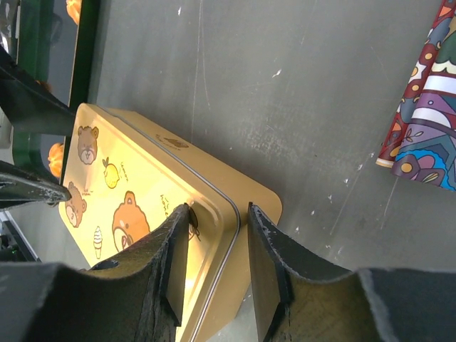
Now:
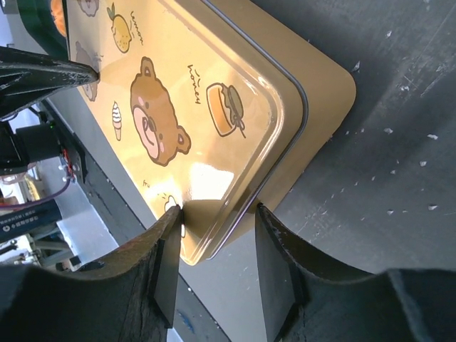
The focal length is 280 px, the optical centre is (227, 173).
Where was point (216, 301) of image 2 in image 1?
out of view
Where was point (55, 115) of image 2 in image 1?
[20, 239]
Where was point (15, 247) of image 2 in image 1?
out of view
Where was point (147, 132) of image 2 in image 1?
hidden
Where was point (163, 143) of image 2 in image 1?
hidden
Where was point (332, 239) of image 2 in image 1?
out of view
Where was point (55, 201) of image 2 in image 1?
out of view
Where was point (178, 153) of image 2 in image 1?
hidden
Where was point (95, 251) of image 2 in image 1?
out of view
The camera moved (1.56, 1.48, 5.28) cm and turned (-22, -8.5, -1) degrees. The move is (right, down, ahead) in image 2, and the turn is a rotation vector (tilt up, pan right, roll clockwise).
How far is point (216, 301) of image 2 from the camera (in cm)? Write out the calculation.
Match in image 1: out of view, so can't triangulate
Depth ≈ 28.5 cm
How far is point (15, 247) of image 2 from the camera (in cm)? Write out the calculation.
Match in image 1: out of view, so can't triangulate
Depth ≈ 240.9 cm
